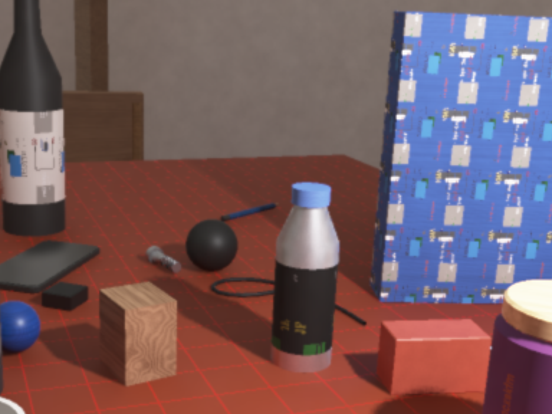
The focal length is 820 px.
The camera is separated from the phone @ (43,265) by 85.9 centimeters.
Of the spot at pixel (549,378) and the spot at pixel (498,145), the one farther from the camera is the spot at pixel (498,145).
Between the box @ (483,153) and the block @ (433,357), the more distant from the lens is the box.
Between the spot at pixel (6,276) and the spot at pixel (62,154), the one more in the foreground is the spot at pixel (6,276).
